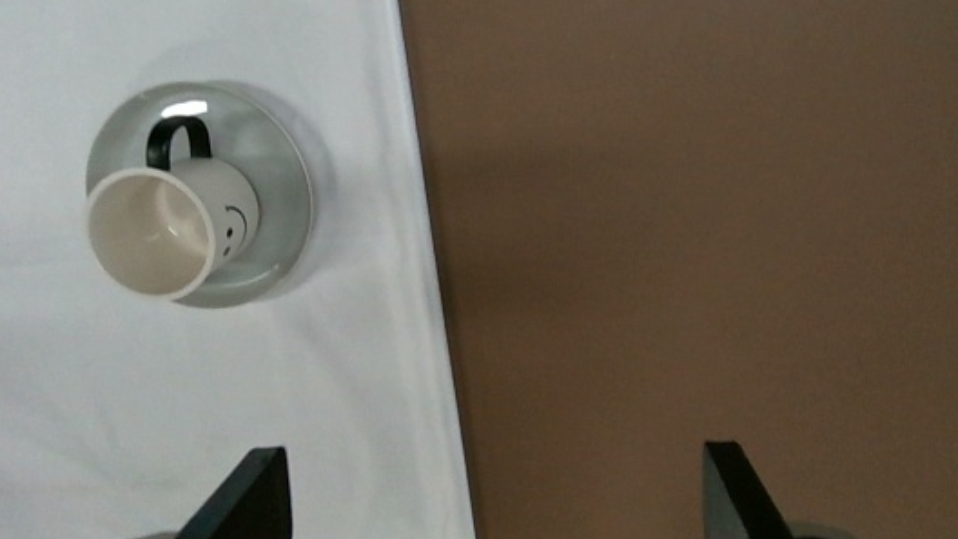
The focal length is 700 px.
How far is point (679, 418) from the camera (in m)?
0.585
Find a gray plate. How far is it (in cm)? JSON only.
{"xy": [251, 138], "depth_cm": 55.0}
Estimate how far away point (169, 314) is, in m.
0.594
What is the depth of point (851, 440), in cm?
57.9
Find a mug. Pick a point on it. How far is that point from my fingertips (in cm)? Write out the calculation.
Where the fingertips would meet: at (497, 456), depth ≈ 16.4 cm
Mug: at (169, 220), depth ≈ 57.2 cm
Ahead = object depth - fingertip depth = 57.2 - 16.4 = 40.8 cm
Right of the fingertips ≈ -29.6 cm
Down from the fingertips ≈ -4.4 cm
Straight-line distance = √(ahead² + right² + down²) = √(40.8² + (-29.6)² + (-4.4)²) = 50.6 cm
